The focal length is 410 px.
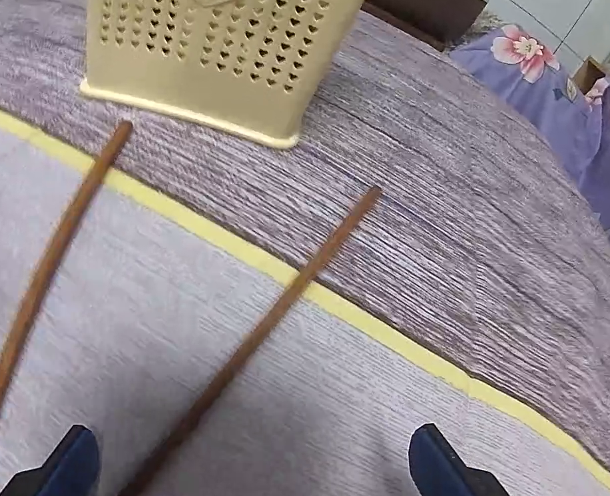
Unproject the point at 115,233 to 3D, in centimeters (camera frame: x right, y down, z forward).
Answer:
(-7.5, -0.8, 15.2)

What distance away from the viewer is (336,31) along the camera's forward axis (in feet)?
0.578

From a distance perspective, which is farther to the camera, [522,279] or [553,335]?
[522,279]

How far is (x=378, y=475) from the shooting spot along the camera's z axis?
0.129 m

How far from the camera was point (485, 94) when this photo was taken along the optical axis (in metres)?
0.504

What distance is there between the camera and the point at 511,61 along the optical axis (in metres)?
0.669

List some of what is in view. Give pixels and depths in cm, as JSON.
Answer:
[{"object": "holder", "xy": [225, 5], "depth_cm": 16.7}]

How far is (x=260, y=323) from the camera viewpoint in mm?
151

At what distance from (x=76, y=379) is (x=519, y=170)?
416 mm

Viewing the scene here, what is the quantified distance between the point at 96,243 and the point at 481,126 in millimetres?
399

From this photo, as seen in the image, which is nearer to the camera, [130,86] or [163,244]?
[163,244]

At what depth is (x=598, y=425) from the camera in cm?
19.7

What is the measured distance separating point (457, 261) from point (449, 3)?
0.636 meters

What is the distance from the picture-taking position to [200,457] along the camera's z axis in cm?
11.1

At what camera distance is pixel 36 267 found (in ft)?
0.422

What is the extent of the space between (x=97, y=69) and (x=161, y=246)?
0.123m

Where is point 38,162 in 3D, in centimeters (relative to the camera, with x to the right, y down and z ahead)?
(-12.2, -4.5, 16.0)
